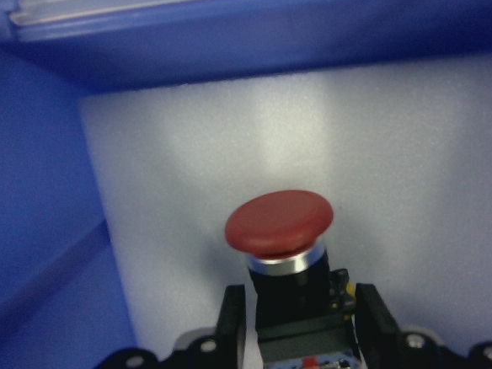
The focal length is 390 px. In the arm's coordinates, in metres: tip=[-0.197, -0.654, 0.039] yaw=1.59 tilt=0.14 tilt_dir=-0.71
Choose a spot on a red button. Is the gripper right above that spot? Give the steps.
Red button: pixel (279, 225)
Spot straight below the gripper: (299, 307)
Gap right in the picture ≈ -0.006 m
Gap up in the picture ≈ 0.044 m
Picture right, in the arm's axes = (cos(yaw), sin(yaw)) = (cos(1.59), sin(1.59)) = (-0.019, 1.000)
Picture up, in the arm's axes = (-sin(yaw), cos(yaw)) = (-1.000, -0.019)
Move = gap right · picture right + gap up · picture up = -0.006 · (-0.019, 1.000) + 0.044 · (-1.000, -0.019) = (-0.044, -0.007) m
Target = tip + move = (-0.197, -0.654) + (-0.044, -0.007) = (-0.241, -0.661) m
Length of the move = √((-0.044)² + (-0.007)²) = 0.045 m
Lined up (within 0.02 m)? 0.045 ≥ 0.02, so no
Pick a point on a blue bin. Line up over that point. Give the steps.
Blue bin: pixel (63, 316)
Spot straight below the gripper: (299, 307)
Gap right in the picture ≈ -0.082 m
Gap up in the picture ≈ 0.013 m, after correcting for the viewing angle (in raw pixels, the point is below the landing spot)
Picture right, in the arm's axes = (cos(yaw), sin(yaw)) = (cos(1.59), sin(1.59)) = (-0.019, 1.000)
Picture up, in the arm's axes = (-sin(yaw), cos(yaw)) = (-1.000, -0.019)
Move = gap right · picture right + gap up · picture up = -0.082 · (-0.019, 1.000) + 0.013 · (-1.000, -0.019) = (-0.011, -0.082) m
Target = tip + move = (-0.197, -0.654) + (-0.011, -0.082) = (-0.208, -0.736) m
Length of the move = √((-0.011)² + (-0.082)²) = 0.083 m
Lined up before the move (within 0.02 m)? 0.083 ≥ 0.02, so no
